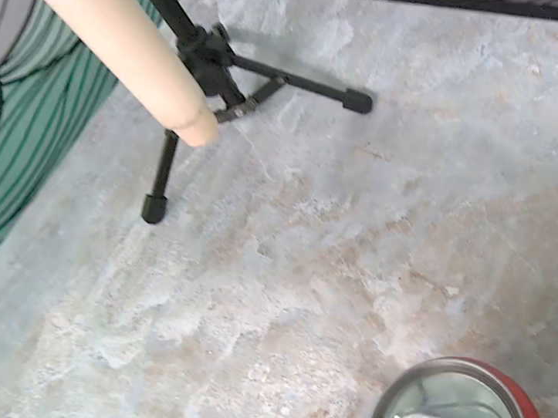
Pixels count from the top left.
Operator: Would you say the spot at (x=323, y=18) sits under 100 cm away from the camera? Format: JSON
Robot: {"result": true}
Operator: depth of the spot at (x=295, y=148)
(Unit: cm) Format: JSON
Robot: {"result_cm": 43.4}
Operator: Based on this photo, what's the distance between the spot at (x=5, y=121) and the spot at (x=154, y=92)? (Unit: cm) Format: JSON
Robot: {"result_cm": 31.2}
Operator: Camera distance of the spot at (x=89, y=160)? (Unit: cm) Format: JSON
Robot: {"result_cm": 55.5}
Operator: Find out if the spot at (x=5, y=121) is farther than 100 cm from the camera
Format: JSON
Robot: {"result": false}
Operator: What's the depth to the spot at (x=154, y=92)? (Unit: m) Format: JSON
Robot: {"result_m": 0.343}
